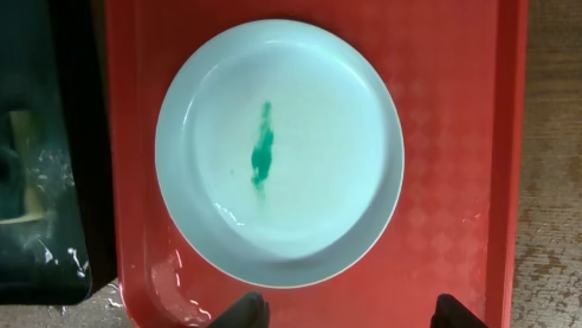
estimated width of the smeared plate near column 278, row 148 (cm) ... 18.9
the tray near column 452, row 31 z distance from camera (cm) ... 25.5
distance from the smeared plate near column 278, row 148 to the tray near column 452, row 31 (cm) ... 14.7
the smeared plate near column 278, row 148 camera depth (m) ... 0.287
